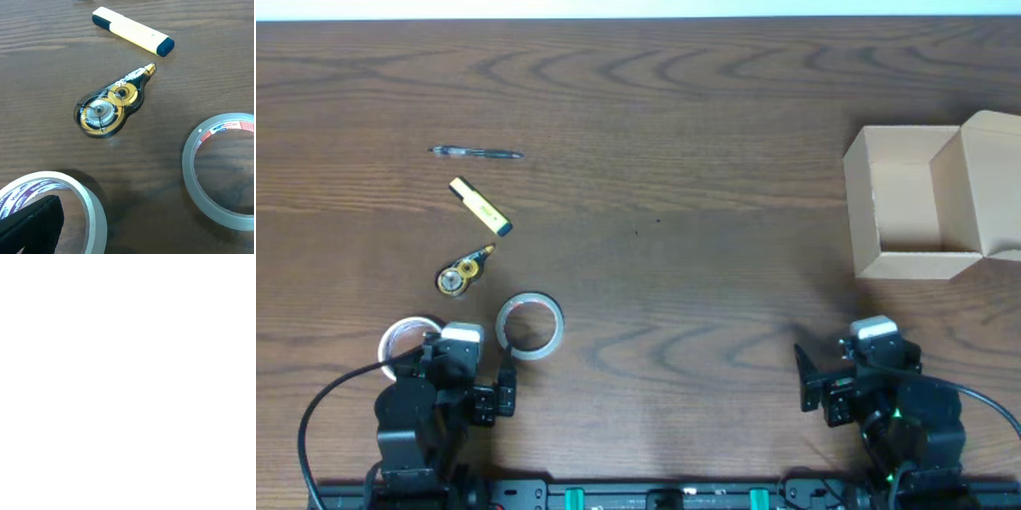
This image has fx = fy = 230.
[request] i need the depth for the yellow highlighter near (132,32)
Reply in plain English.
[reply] In this image, the depth of the yellow highlighter near (132,32) is roughly 26.8 centimeters.
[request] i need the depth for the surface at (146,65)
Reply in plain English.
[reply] In this image, the depth of the surface at (146,65) is roughly 25.4 centimeters.
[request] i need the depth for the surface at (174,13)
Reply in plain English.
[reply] In this image, the depth of the surface at (174,13) is roughly 29.0 centimeters.
